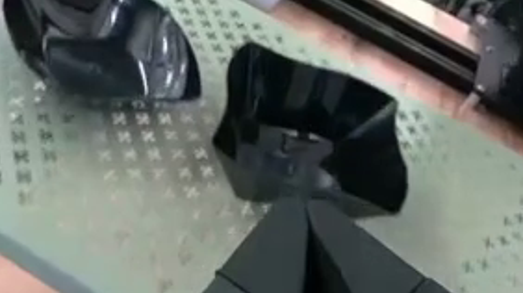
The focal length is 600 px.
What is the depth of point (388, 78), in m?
0.681
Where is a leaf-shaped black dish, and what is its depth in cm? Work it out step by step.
Position in the image: (101, 41)
Opposite edges: (8, 31), (191, 48)
Size in pixels = sqrt((191 - 8)**2 + (48 - 31)**2) = 184 px
True size ~ 8.3 cm
Distance = focal length * true size / size in pixels = 600 * 8.3 / 184 = 27.1 cm
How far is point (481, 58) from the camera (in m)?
0.746
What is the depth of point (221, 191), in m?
0.269
